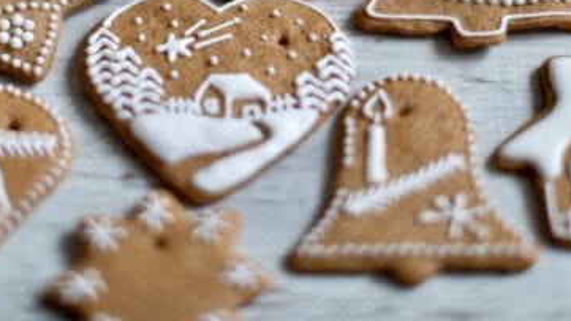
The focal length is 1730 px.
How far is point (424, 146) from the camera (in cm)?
47.6
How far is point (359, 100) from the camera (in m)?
0.487
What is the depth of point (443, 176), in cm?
47.0
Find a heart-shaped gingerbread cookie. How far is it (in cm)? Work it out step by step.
Location: (217, 83)
Endpoints: (87, 89), (353, 76)
Size in pixels = √((353 − 87)² + (89 − 76)²) = 266 px
Real size ≈ 7.5 cm
Depth = focal length × real size ÷ size in pixels = 1730 × 7.5 ÷ 266 = 48.8 cm
